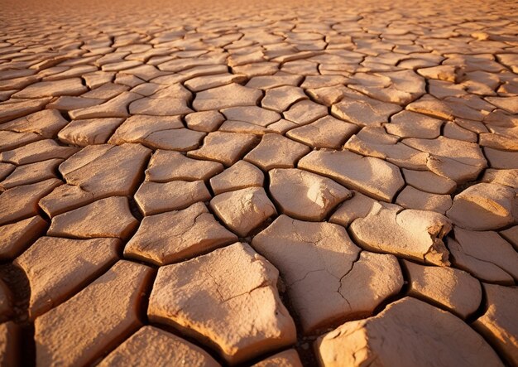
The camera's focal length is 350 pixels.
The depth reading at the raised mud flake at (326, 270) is 470 millimetres.
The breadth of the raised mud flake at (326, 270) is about 190 millimetres.
